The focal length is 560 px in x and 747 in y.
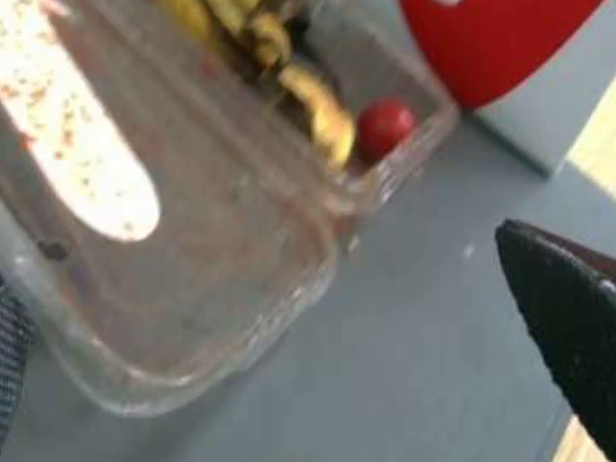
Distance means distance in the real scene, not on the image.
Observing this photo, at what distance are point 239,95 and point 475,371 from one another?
11.0cm

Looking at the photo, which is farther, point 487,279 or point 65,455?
point 487,279

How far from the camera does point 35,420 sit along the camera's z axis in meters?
0.125

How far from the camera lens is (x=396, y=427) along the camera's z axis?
0.167 meters

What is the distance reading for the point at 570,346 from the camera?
106 millimetres

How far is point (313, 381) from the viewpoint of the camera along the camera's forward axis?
164mm

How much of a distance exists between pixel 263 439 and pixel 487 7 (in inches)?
8.43

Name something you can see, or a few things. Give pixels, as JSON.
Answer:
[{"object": "box", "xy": [129, 139]}]

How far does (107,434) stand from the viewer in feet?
0.429

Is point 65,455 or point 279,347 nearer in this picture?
point 65,455

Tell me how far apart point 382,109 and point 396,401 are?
0.105 m

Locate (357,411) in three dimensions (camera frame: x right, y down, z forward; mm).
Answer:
(14, 39, 164)

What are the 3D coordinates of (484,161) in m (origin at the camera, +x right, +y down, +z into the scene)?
(0.083, -0.025, 0.282)

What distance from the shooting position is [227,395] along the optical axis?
5.91 inches

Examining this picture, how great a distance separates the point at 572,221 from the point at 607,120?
12.8cm

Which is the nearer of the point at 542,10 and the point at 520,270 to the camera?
the point at 520,270

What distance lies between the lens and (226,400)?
0.149 m

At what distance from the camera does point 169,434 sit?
0.137 metres
